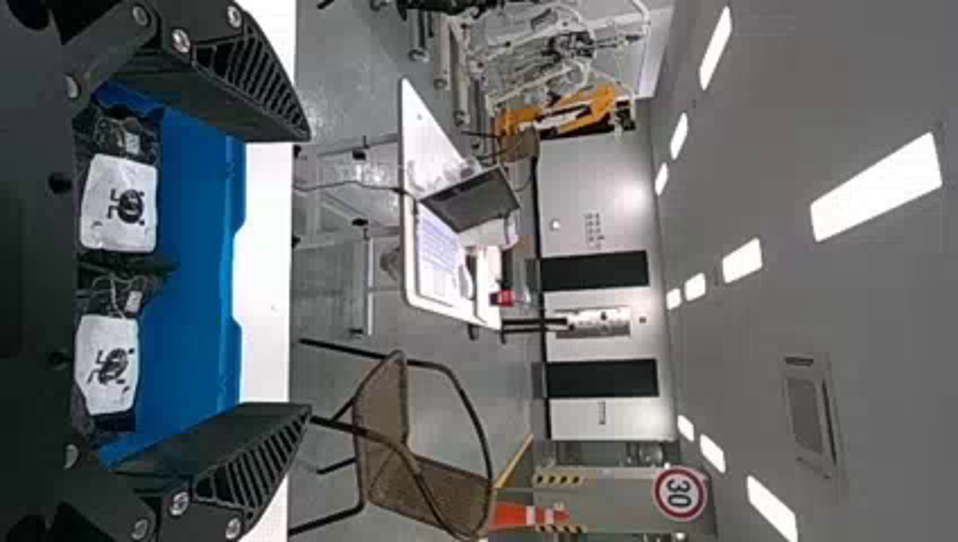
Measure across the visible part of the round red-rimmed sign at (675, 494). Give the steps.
Actual size ≈ 45.8 cm
Edge pixels: (654, 494), (706, 494)
Size in the image = 706 − 654 = 52 px
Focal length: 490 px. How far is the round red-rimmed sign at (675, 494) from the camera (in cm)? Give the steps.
Distance = focal length × actual size / size in the image = 490 × 45.8 / 52 = 431.6 cm
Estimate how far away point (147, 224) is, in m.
0.37
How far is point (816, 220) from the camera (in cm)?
332.9
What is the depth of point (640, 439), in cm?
866.5
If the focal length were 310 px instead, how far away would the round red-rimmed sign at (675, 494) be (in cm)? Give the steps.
Distance = focal length × actual size / size in the image = 310 × 45.8 / 52 = 273.0 cm
